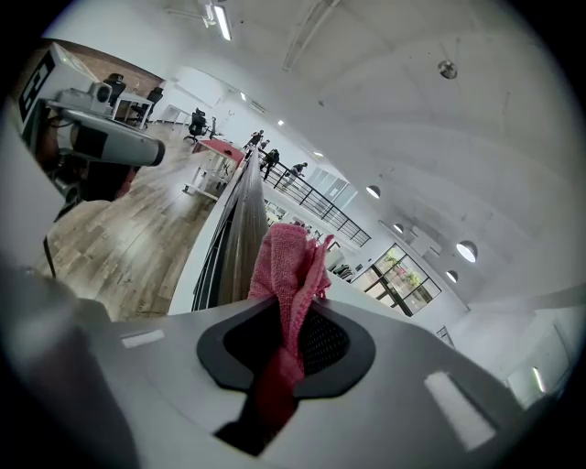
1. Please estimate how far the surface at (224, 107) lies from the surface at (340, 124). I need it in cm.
493.7 centimetres
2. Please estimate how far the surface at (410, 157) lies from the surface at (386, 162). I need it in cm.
89.0 centimetres
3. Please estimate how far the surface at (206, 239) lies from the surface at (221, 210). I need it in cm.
61.0 centimetres
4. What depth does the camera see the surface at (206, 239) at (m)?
1.161 metres
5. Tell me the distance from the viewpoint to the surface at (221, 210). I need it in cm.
165.3 centimetres
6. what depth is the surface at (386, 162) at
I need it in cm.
336.7 centimetres
